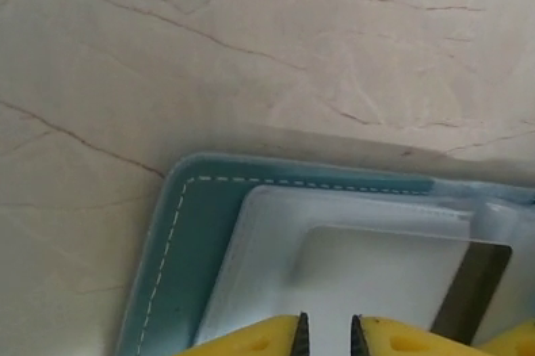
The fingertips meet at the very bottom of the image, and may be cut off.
Check whether the stitched teal cover at (203,194) sits less than 0.073 meters away from the jaw tips. Yes or no?
yes
